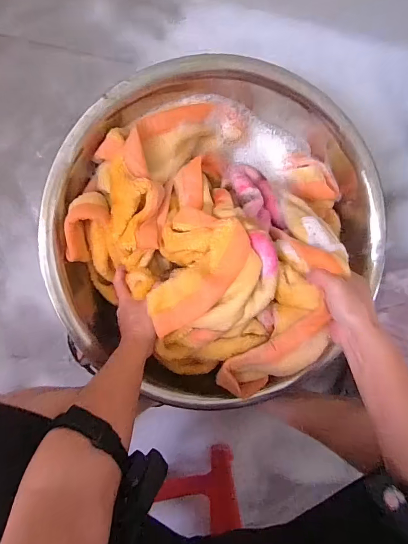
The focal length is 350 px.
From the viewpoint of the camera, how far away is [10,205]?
2.247ft

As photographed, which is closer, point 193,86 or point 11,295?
point 193,86

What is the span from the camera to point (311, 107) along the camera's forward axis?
58.9cm

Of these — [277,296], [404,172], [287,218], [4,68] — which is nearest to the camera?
[277,296]

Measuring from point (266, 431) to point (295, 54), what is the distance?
2.809 ft

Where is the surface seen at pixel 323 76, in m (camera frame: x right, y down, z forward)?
(0.255, -0.417, 0.749)

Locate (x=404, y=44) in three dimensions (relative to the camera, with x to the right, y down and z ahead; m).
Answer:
(0.407, -0.463, 0.713)

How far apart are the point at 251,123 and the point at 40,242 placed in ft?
1.423

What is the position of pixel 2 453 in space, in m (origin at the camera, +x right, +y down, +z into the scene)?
(-0.215, 0.194, 0.375)

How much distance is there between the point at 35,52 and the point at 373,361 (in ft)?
2.562

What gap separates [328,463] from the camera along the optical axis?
2.611ft

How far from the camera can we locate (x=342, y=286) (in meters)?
0.463

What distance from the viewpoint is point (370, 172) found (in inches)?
23.72

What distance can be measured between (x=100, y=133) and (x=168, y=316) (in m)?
0.306

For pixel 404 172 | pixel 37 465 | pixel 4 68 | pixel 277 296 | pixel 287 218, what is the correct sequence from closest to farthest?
pixel 37 465, pixel 277 296, pixel 287 218, pixel 4 68, pixel 404 172

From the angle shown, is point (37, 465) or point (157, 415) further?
point (157, 415)

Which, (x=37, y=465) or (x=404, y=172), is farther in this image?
(x=404, y=172)

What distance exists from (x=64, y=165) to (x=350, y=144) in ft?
1.529

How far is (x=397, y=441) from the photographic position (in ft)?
1.248

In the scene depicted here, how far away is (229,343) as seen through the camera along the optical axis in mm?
545

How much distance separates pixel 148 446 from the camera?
2.660ft

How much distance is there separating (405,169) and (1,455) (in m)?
0.901

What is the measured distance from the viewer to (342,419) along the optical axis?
1.863 feet
